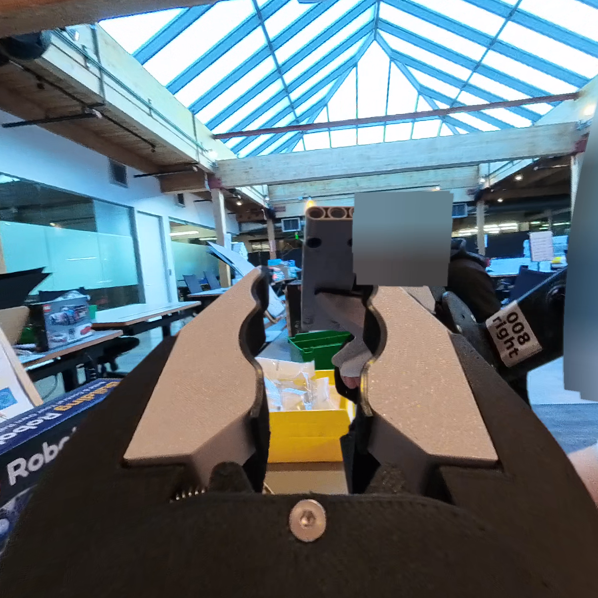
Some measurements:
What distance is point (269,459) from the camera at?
590 millimetres
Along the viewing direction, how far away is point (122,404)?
76 millimetres
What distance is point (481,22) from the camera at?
4671 millimetres
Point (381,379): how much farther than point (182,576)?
32 millimetres
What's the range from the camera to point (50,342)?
1868 millimetres
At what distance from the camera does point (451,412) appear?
69 millimetres
